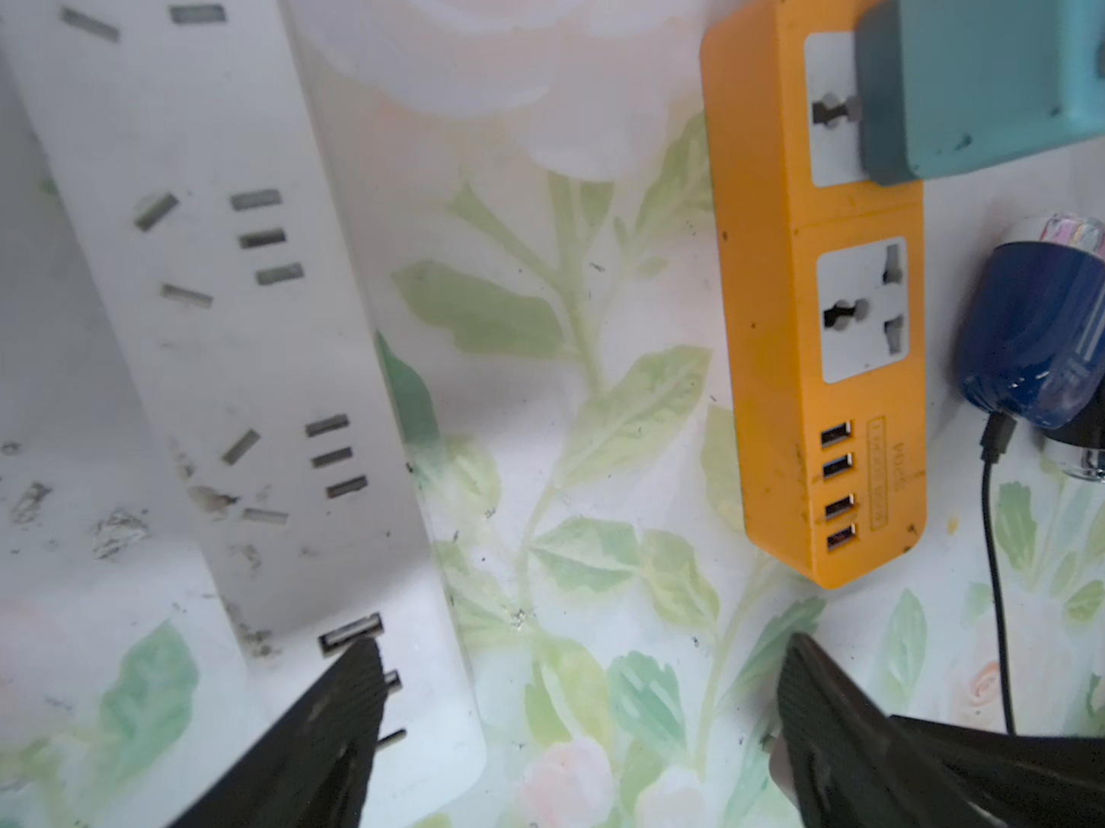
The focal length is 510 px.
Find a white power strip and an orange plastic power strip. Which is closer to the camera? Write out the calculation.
White power strip: pixel (143, 36), depth ≈ 8.4 cm
Orange plastic power strip: pixel (834, 439), depth ≈ 15.4 cm
Depths: 8.4 < 15.4
Closer: white power strip
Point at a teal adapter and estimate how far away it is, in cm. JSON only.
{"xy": [986, 81], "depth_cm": 10.6}
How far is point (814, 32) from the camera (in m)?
0.127
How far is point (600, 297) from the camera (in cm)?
14.8
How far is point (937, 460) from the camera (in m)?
0.216
